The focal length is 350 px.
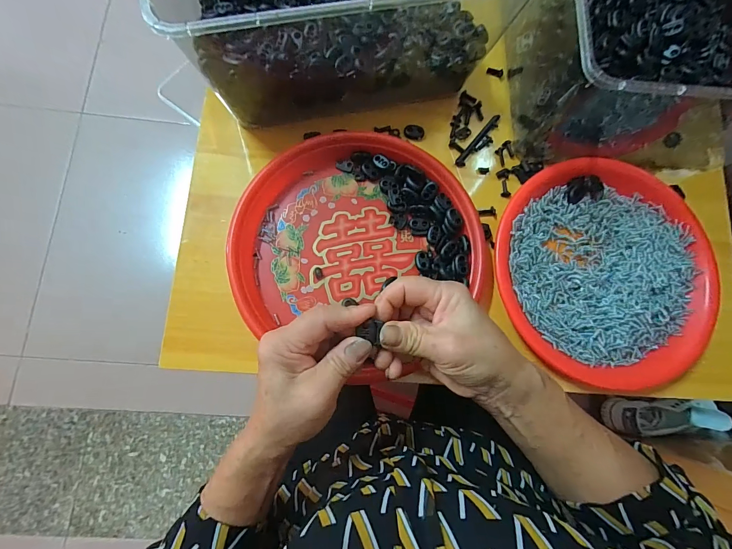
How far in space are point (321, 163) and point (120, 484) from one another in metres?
0.85

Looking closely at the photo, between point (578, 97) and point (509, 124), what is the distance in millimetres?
68

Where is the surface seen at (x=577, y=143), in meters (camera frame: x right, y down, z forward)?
(0.224, -0.138, 0.368)

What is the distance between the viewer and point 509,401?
0.26 m

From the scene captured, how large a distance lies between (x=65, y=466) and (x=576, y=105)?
3.675 ft

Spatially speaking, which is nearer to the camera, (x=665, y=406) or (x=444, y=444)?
(x=444, y=444)

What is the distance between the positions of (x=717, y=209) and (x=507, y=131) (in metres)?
0.26

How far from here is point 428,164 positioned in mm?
354

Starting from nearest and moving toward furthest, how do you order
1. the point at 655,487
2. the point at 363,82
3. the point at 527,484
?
the point at 655,487 < the point at 527,484 < the point at 363,82

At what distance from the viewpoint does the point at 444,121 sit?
0.39 metres

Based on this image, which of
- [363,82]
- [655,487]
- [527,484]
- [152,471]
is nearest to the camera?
[655,487]

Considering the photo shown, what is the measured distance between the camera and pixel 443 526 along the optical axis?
0.674 feet

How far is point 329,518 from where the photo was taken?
0.21 m

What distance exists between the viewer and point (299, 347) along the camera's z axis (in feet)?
0.76

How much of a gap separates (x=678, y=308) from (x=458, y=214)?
242 millimetres

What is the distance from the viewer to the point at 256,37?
0.31 meters

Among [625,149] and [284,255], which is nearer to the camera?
[284,255]

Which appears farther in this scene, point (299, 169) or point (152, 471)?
point (152, 471)

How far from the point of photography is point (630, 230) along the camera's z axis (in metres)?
0.36

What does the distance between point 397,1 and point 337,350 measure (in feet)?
0.81

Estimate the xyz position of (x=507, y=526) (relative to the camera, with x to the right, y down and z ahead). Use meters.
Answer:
(0.081, 0.144, 0.199)

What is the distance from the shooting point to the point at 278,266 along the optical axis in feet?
1.13

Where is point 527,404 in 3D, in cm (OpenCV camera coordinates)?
(11.8, 9.4, 25.4)
